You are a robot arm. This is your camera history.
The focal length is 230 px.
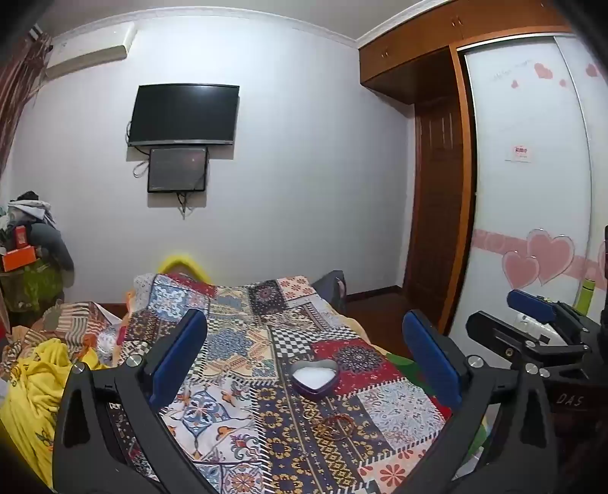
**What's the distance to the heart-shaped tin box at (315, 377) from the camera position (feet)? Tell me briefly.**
It's roughly 1.4 ft from the lens.

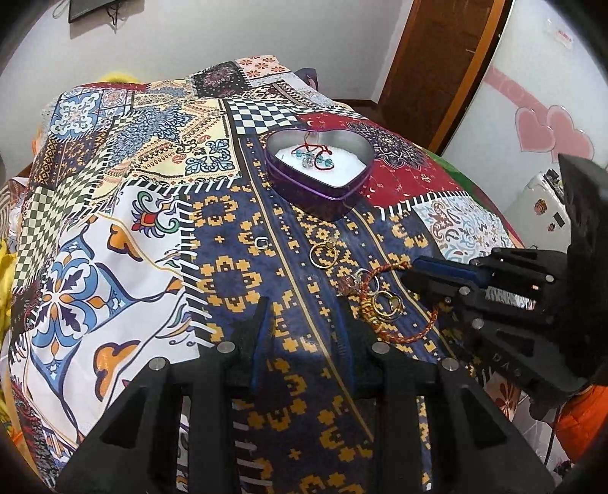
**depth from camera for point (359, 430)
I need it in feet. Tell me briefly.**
About 0.3 ft from the camera.

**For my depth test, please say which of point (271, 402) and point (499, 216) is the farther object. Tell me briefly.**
Point (499, 216) is farther.

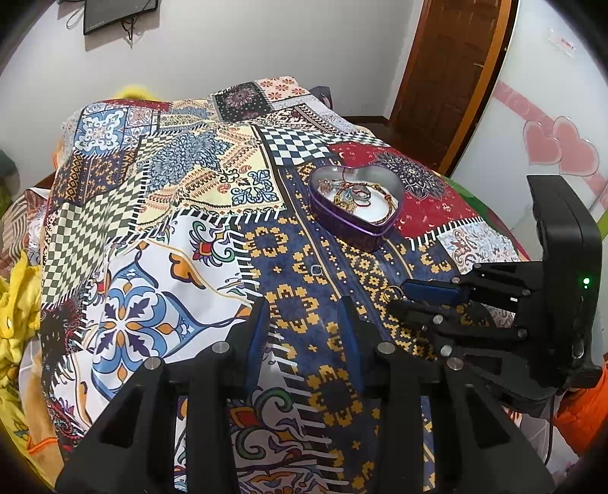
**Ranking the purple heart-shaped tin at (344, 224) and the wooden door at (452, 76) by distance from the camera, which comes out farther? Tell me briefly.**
I'd go with the wooden door.

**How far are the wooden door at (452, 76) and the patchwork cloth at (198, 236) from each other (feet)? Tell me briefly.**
Estimated: 6.2 ft.

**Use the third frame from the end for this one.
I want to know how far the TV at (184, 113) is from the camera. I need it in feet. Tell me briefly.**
Looks like 3.9 ft.

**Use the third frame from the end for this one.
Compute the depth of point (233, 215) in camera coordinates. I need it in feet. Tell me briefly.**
Estimated at 5.0 ft.

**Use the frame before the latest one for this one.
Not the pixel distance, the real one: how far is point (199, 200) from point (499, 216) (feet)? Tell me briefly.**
approx 1.2 ft

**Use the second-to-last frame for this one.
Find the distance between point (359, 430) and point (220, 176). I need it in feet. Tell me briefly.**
Estimated: 0.8 ft.

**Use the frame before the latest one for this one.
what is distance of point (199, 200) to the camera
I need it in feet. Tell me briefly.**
Point (199, 200) sits about 0.6 ft away.

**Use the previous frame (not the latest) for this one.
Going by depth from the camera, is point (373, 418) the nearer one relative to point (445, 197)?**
yes

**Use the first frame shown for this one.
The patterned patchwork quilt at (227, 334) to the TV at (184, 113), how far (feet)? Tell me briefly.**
It comes to 4.5 ft.

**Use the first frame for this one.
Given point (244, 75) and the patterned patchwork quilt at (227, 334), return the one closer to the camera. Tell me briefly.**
That would be the patterned patchwork quilt at (227, 334).

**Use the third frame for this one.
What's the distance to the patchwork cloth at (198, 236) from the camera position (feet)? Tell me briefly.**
It's roughly 0.6 ft from the lens.

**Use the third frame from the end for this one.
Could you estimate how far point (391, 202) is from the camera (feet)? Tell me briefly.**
Roughly 6.9 ft from the viewpoint.

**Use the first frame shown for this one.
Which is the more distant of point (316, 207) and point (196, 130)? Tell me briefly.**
Point (316, 207) sits farther back.

